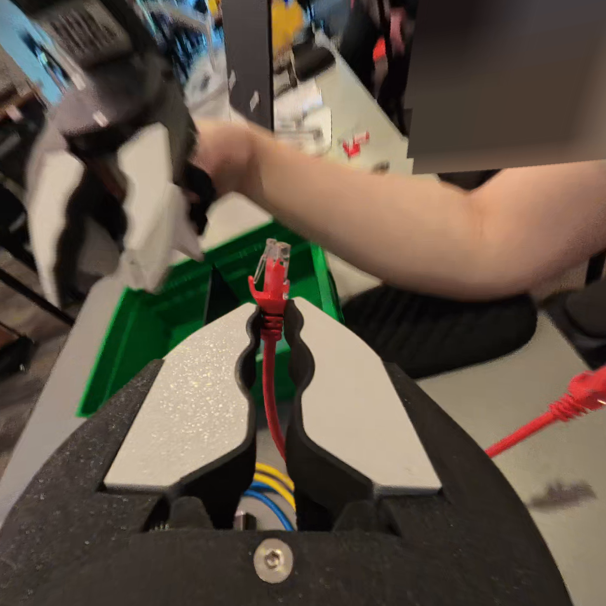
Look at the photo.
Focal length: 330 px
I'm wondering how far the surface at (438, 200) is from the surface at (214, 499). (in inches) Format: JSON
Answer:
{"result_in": 11.9}
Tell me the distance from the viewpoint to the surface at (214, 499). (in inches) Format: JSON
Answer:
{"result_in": 2.6}
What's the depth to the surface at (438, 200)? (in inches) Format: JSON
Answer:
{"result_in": 12.1}
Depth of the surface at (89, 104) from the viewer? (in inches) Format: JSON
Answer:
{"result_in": 7.6}
